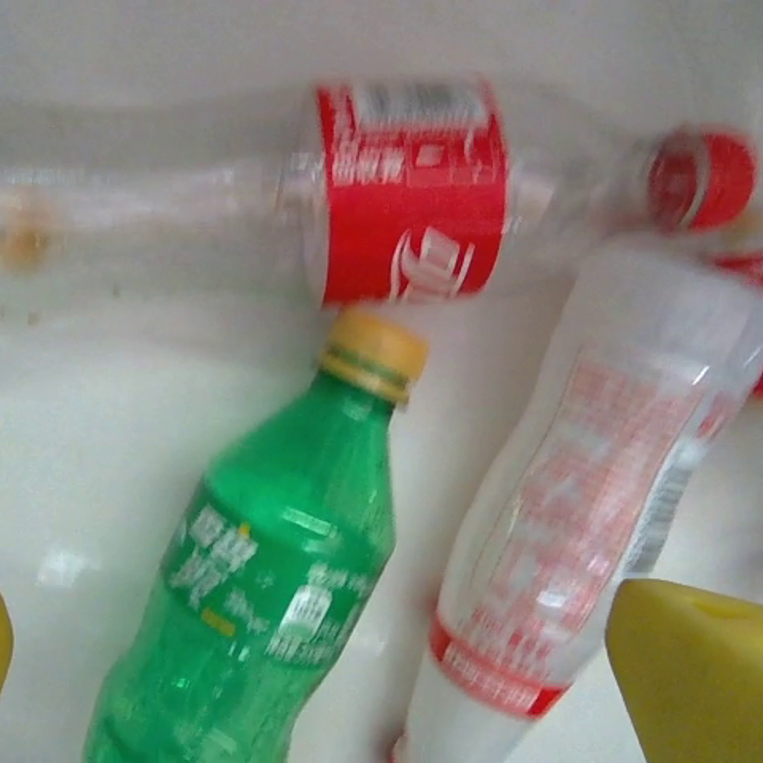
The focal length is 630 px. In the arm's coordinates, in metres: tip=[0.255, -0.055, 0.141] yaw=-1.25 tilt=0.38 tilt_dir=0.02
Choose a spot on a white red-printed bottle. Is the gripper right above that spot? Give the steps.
White red-printed bottle: at (598, 493)
Going straight down, the gripper lands at: (273, 489)
Gap right in the picture ≈ 0.089 m
Gap up in the picture ≈ -0.004 m
Picture right, in the arm's axes = (cos(yaw), sin(yaw)) = (cos(-1.25), sin(-1.25)) = (0.315, -0.949)
Picture up, in the arm's axes = (-sin(yaw), cos(yaw)) = (0.949, 0.315)
Move = gap right × picture right + gap up × picture up = 0.089 × (0.315, -0.949) + (-0.004) × (0.949, 0.315) = (0.024, -0.086) m
Goal = tip + move = (0.255, -0.055) + (0.024, -0.086) = (0.279, -0.141) m
Length of the move = √(0.024² + (-0.086)²) = 0.089 m
Lined up (within 0.02 m)? 0.089 ≥ 0.02, so no
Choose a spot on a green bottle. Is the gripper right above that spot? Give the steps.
Green bottle: at (280, 604)
Going straight down, the gripper lands at: (273, 489)
Gap right in the picture ≈ 0.001 m
Gap up in the picture ≈ -0.029 m
Picture right, in the arm's axes = (cos(yaw), sin(yaw)) = (cos(-1.25), sin(-1.25)) = (0.315, -0.949)
Picture up, in the arm's axes = (-sin(yaw), cos(yaw)) = (0.949, 0.315)
Move = gap right × picture right + gap up × picture up = 0.001 × (0.315, -0.949) + (-0.029) × (0.949, 0.315) = (-0.027, -0.010) m
Goal = tip + move = (0.255, -0.055) + (-0.027, -0.010) = (0.228, -0.065) m
Length of the move = √((-0.027)² + (-0.010)²) = 0.029 m
Lined up (within 0.02 m)? 0.029 ≥ 0.02, so no
